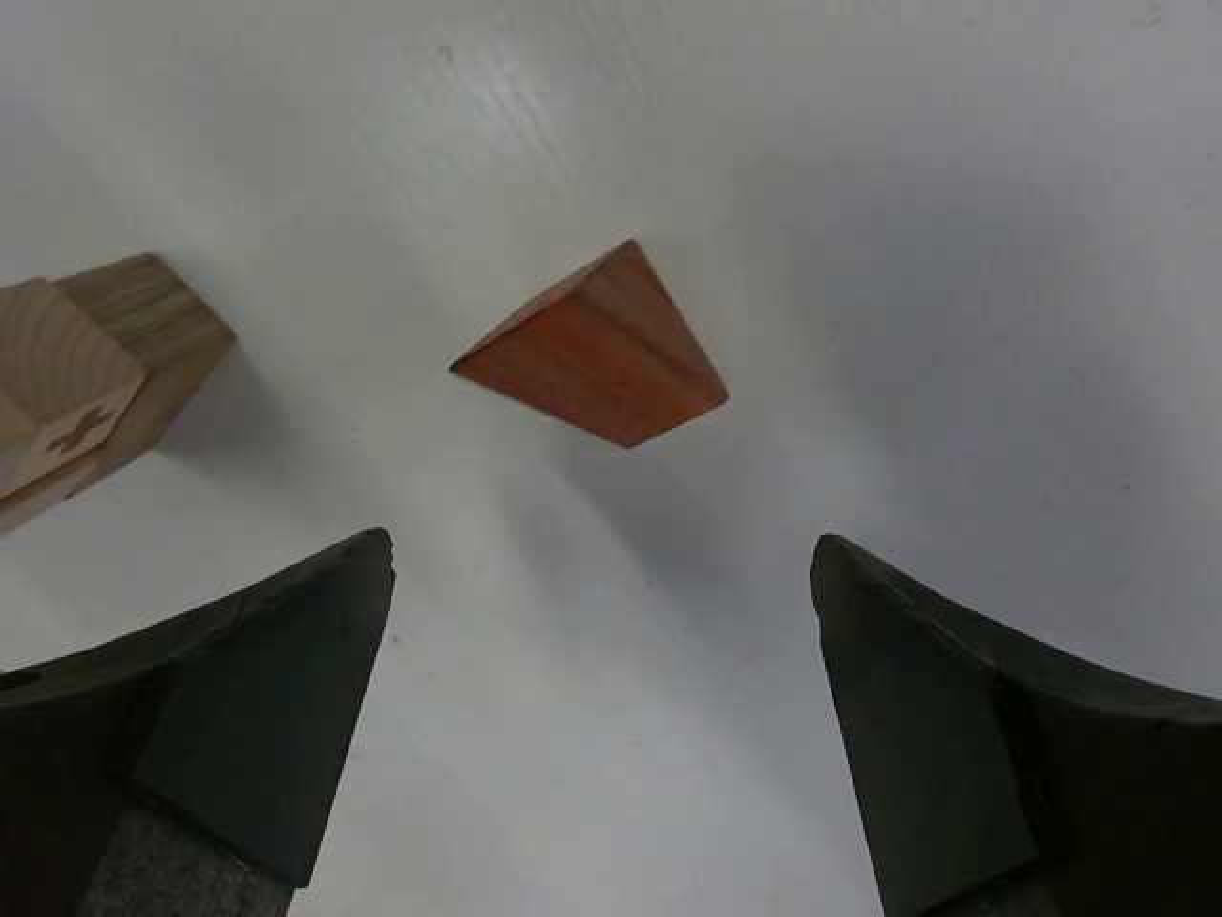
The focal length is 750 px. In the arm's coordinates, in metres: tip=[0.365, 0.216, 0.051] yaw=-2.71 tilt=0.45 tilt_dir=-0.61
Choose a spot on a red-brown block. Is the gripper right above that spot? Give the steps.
Red-brown block: pixel (600, 352)
Spot straight below the gripper: (644, 454)
Error right in the image ≈ -0.001 m
Error up in the image ≈ 0.038 m
Image right, in the arm's axes = (cos(yaw), sin(yaw)) = (cos(-2.71), sin(-2.71)) = (-0.908, -0.418)
Image up, in the arm's axes = (-sin(yaw), cos(yaw)) = (0.418, -0.908)
Move = error right × image right + error up × image up = -0.001 × (-0.908, -0.418) + 0.038 × (0.418, -0.908) = (0.017, -0.034) m
Goal = tip + move = (0.365, 0.216) + (0.017, -0.034) = (0.382, 0.182) m
Distance to move = √(0.017² + (-0.034)²) = 0.038 m
Lined up (within 0.02 m)? 0.038 ≥ 0.02, so no
